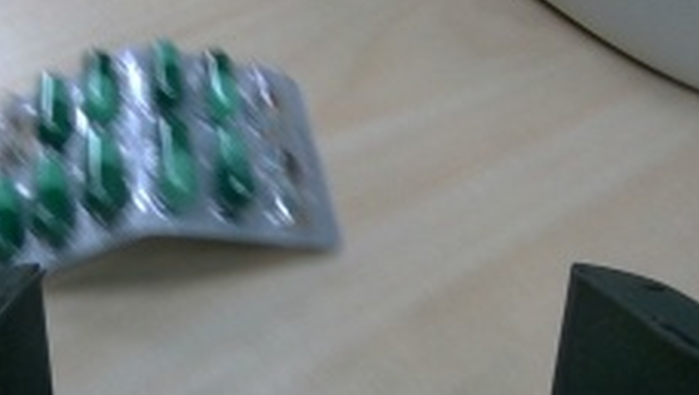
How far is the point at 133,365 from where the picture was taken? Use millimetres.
It's about 127 millimetres away.
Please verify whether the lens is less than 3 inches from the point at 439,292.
No
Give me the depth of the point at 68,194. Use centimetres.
13.4 centimetres from the camera.
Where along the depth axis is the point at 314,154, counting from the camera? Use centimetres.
Maybe 16.6 centimetres.
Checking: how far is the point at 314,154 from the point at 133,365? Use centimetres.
I'd say 6.8 centimetres.
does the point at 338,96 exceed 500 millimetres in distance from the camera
No
